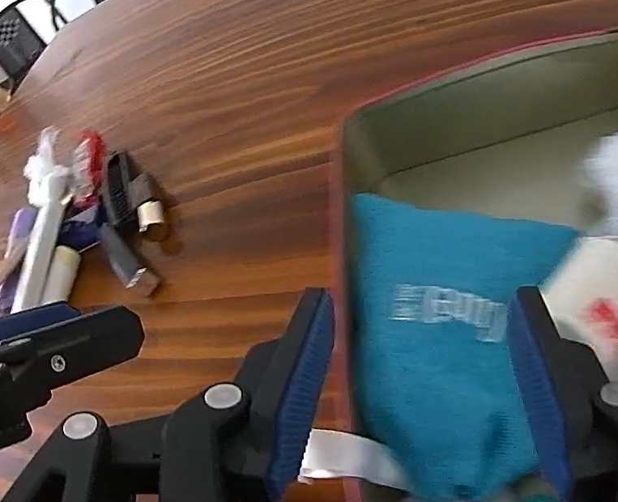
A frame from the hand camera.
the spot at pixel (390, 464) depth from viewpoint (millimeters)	152
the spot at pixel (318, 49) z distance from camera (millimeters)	389
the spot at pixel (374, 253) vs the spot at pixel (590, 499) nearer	spot at pixel (590, 499)
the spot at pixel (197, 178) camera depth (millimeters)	365
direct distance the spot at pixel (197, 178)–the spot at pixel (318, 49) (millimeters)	145
